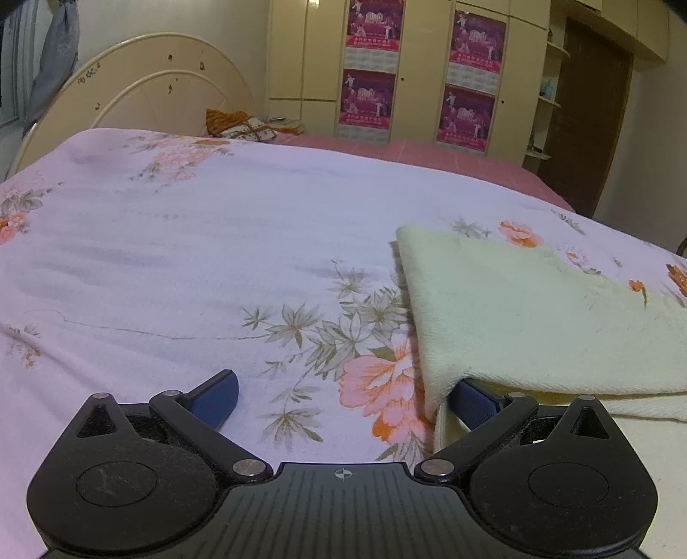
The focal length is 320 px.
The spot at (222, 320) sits 16.4 cm from the camera.
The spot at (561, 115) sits 207.5 cm from the camera.
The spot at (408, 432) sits 12.8 cm from the camera.
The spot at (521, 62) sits 161.1 cm from the camera.
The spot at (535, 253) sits 25.1 cm from the camera.
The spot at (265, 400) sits 13.2 cm from the camera.
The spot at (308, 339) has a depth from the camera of 16.4 cm.
